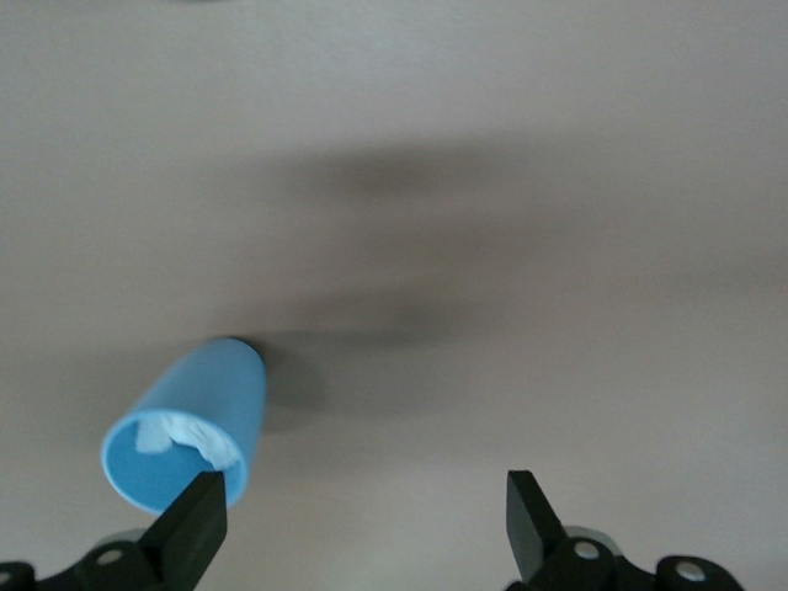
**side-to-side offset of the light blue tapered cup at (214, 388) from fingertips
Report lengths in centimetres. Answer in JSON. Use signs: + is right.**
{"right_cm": -10.0}

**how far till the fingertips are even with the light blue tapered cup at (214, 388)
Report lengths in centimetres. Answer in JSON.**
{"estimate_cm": 12.2}

